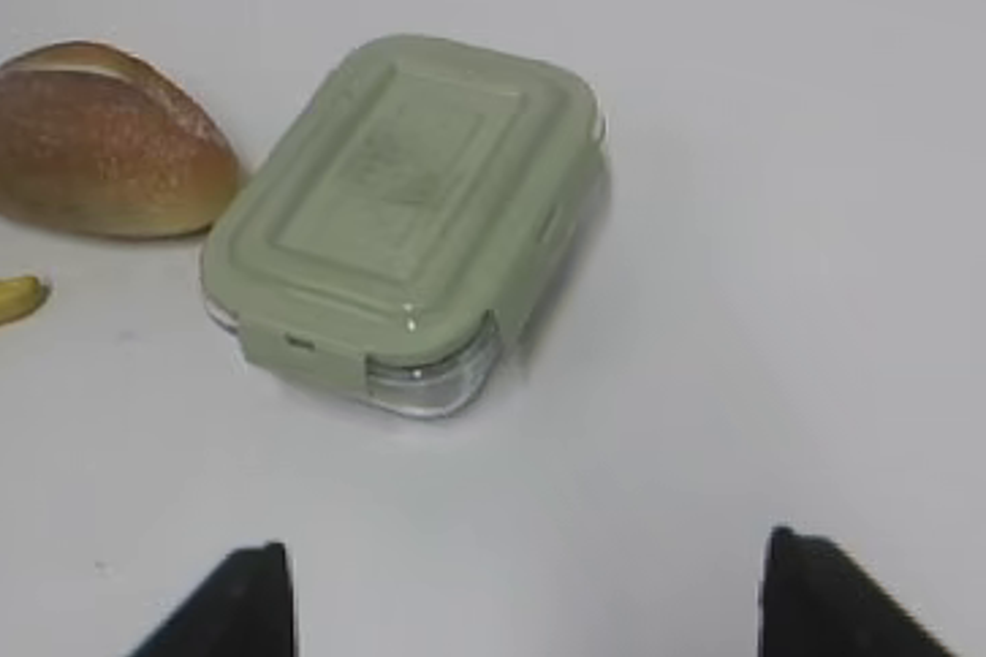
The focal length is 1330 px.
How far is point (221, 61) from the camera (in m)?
0.59
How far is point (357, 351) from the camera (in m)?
0.41
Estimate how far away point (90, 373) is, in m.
0.48
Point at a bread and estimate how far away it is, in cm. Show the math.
Location: (80, 142)
Edge pixels: (80, 232), (103, 46)
Span in pixels = sqrt((103 - 80)**2 + (232 - 46)**2) = 187 px
Actual span ~ 7.1 cm
Distance from the camera = focal length * actual span / span in pixels = 1330 * 7.1 / 187 = 50.5 cm
